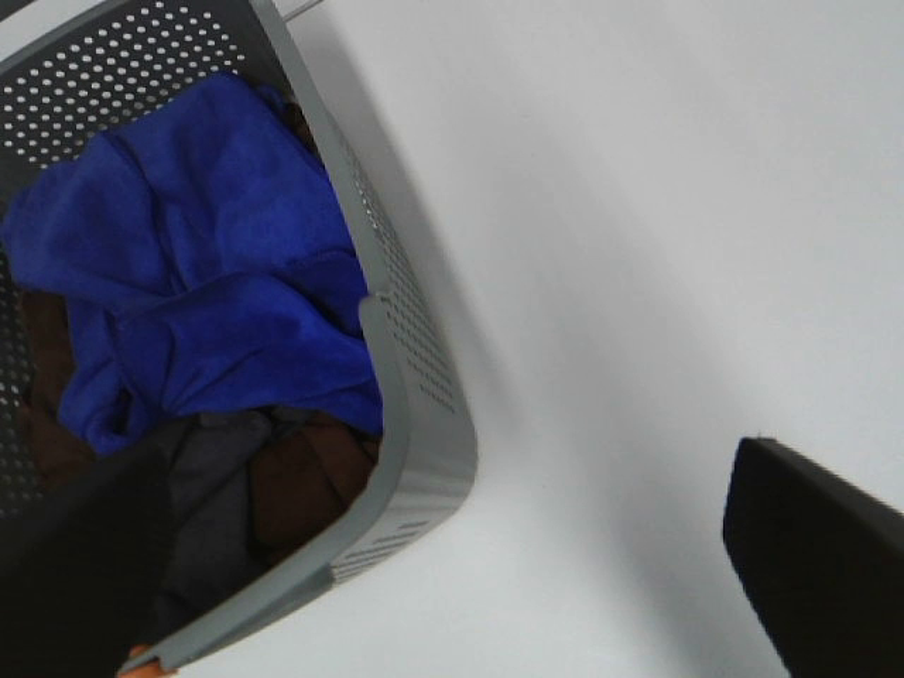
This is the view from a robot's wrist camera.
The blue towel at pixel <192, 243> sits 37 centimetres from the gripper's fingertips.
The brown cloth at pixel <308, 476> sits 30 centimetres from the gripper's fingertips.
